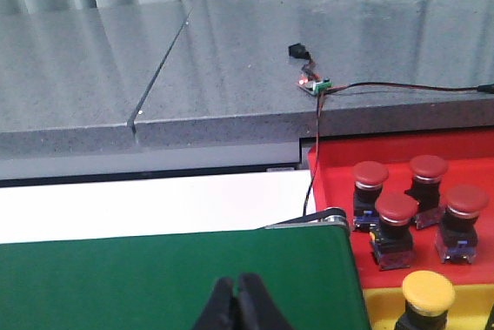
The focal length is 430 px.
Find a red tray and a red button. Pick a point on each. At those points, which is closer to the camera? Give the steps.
Red tray: pixel (480, 154), depth ≈ 56.7 cm
Red button: pixel (371, 173), depth ≈ 45.0 cm
Depths: 45.0 < 56.7
Answer: red button
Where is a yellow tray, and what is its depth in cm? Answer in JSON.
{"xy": [468, 314], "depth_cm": 38.8}
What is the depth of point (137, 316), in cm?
35.1
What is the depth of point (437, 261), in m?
0.441
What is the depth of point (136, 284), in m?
0.378
